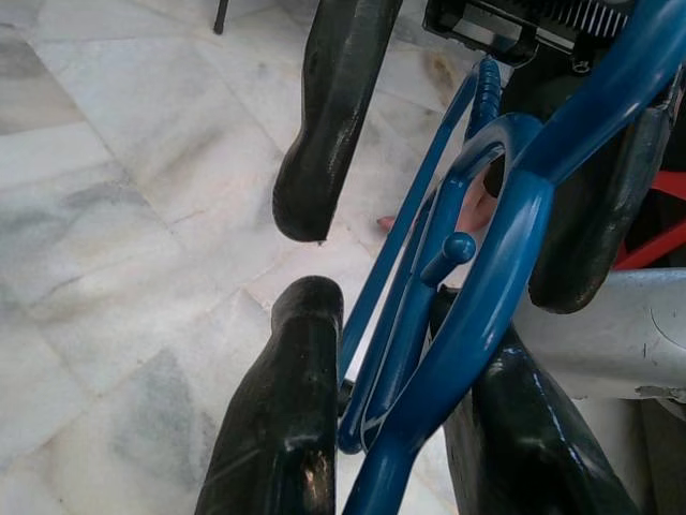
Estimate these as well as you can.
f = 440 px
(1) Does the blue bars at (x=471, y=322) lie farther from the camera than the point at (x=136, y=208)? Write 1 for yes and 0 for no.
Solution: 0
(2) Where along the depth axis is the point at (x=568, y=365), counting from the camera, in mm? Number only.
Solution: 276
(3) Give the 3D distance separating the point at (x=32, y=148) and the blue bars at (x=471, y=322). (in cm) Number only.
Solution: 107.5
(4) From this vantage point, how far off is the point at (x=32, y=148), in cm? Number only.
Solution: 88.2
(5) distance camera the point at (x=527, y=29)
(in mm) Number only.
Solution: 114
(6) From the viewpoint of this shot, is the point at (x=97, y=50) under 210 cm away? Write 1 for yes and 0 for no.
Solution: 1
